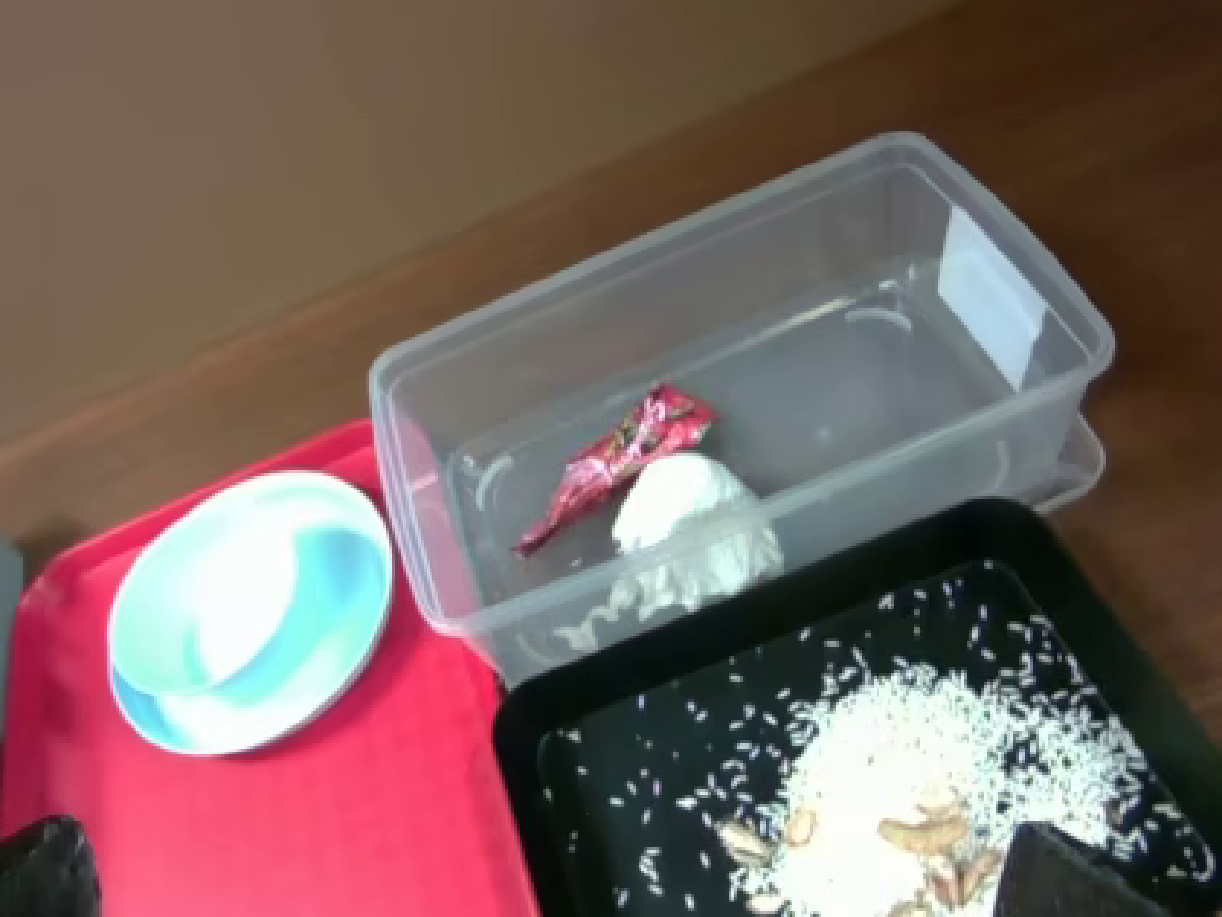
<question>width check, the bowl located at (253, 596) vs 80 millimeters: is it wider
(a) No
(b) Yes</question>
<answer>(b) Yes</answer>
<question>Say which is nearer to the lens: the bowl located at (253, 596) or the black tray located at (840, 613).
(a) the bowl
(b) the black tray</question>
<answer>(b) the black tray</answer>
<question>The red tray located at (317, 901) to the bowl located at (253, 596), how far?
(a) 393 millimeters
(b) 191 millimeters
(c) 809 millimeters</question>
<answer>(b) 191 millimeters</answer>
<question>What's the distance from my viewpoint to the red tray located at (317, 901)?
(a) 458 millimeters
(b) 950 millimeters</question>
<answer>(a) 458 millimeters</answer>
